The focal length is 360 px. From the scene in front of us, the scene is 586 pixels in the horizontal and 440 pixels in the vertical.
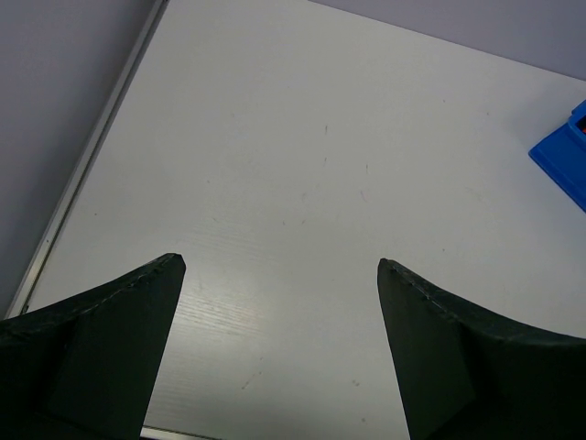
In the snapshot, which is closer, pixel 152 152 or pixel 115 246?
pixel 115 246

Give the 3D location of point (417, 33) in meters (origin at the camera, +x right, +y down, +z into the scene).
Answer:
(0.230, -0.349, 0.656)

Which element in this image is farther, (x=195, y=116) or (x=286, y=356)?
(x=195, y=116)

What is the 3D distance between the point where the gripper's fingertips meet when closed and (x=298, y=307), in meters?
0.314

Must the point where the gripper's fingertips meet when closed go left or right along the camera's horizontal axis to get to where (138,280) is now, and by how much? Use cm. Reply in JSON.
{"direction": "left", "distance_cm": 4.1}

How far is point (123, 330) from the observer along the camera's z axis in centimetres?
10.0

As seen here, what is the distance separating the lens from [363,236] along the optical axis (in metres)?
0.498

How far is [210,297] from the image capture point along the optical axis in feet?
1.437

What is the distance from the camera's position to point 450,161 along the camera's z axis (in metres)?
0.565

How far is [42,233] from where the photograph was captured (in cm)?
45.6

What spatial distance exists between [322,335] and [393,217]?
0.195 m

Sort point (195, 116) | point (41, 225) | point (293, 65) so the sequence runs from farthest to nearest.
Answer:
point (293, 65), point (195, 116), point (41, 225)

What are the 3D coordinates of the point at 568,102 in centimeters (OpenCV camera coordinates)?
(50.7, -22.3, 65.5)

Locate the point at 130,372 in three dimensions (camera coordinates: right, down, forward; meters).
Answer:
(-0.047, 0.043, 0.104)

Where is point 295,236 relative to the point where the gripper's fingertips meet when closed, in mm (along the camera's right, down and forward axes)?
(9, 2, 332)

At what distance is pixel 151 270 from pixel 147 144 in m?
0.421

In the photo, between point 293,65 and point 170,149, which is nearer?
point 170,149

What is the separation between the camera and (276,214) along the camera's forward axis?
1.601 feet

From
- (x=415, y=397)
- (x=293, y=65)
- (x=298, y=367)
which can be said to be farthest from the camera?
(x=293, y=65)

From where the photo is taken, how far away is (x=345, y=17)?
638 millimetres

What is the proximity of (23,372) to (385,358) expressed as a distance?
1.443ft

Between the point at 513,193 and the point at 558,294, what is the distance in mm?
162

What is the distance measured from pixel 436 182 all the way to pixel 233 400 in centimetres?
41.3

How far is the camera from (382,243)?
19.63 inches

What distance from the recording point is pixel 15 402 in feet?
0.208

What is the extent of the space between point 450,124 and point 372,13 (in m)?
0.250

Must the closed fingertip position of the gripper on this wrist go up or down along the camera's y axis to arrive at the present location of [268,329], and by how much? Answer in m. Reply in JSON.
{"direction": "down", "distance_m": 0.112}
